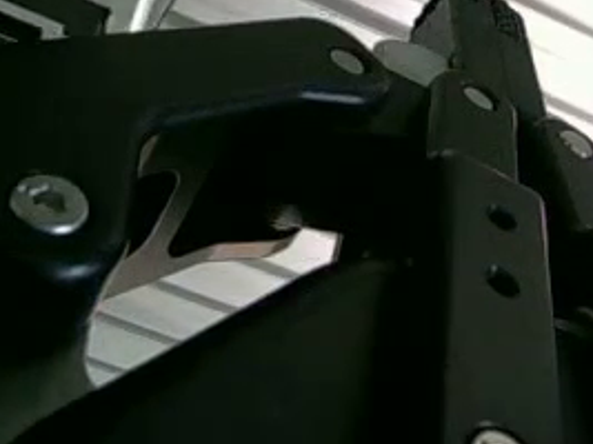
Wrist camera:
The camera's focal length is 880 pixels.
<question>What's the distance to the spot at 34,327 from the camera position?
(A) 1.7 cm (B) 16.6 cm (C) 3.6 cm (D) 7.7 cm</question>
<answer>D</answer>
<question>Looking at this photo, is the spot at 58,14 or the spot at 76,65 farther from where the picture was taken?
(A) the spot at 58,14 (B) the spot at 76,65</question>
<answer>A</answer>
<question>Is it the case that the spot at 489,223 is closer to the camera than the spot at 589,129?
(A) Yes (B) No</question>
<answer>A</answer>
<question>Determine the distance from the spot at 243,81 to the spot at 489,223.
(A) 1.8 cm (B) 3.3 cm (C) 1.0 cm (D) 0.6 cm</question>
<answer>B</answer>
